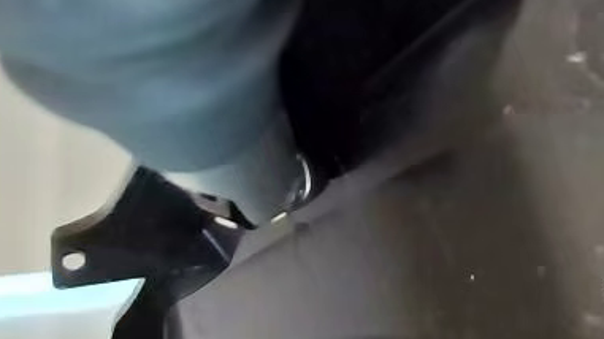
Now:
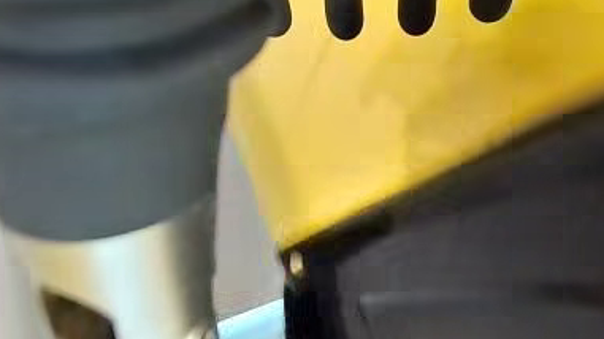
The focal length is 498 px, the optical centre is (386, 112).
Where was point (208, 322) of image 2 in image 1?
on the gripper
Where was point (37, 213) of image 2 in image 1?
moved
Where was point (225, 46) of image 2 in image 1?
on the gripper
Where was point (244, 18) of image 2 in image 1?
on the gripper
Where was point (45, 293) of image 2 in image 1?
on the gripper
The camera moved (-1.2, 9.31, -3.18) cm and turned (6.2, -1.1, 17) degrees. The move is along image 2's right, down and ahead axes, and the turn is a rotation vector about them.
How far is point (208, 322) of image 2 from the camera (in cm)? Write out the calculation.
Same point in image 1: it moves with the camera, so can't triangulate
Estimated depth ≈ 9.0 cm
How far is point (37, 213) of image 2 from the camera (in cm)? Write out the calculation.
Same point in image 1: it moved, so can't triangulate
Estimated depth ≈ 6.5 cm
